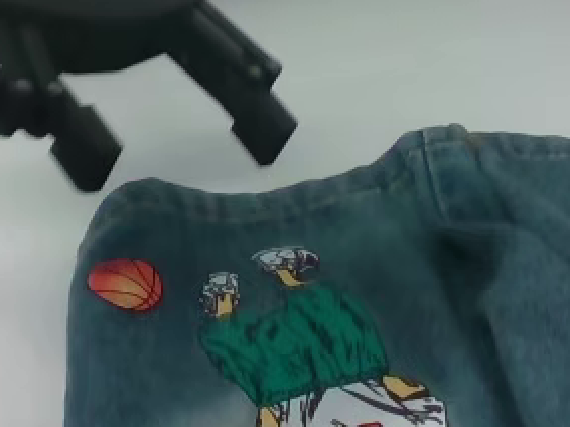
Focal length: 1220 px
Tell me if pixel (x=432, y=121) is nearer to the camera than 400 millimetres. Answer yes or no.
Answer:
No.
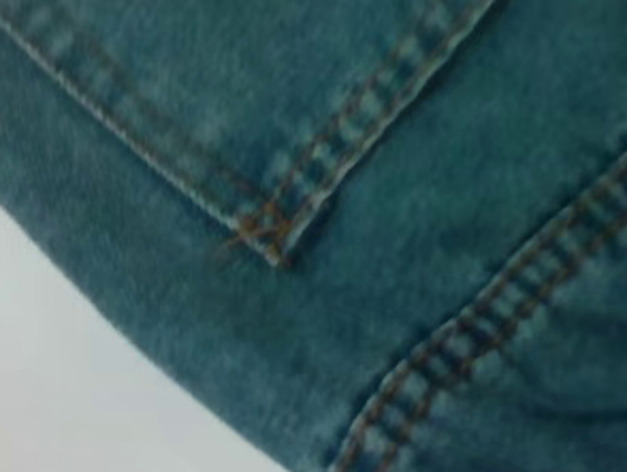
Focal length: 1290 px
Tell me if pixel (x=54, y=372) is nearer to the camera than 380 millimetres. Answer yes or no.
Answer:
Yes.
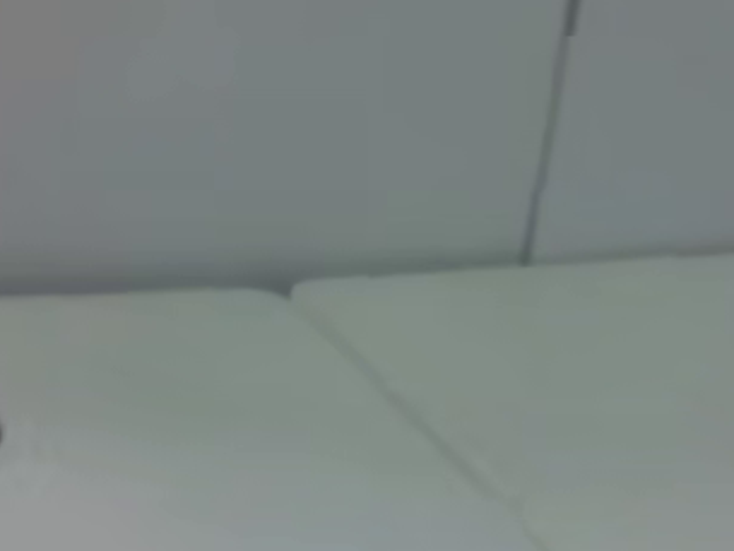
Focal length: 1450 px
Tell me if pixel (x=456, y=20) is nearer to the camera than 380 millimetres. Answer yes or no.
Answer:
No.
